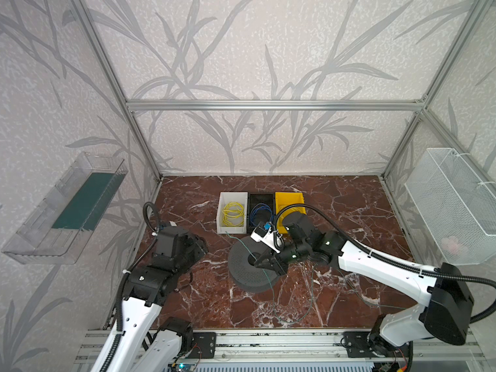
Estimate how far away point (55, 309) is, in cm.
66.8
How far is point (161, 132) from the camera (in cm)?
107.9
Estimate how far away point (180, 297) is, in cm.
85.3
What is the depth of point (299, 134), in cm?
110.5
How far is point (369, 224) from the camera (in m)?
1.051
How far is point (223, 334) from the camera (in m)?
0.784
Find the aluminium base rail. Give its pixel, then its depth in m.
(232, 346), 0.765 m
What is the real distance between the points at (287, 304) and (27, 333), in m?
0.710
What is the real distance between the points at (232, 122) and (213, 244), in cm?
53.1
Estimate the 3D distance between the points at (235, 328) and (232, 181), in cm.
66.9
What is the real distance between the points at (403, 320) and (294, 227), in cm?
33.0
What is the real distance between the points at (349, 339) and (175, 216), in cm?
82.5
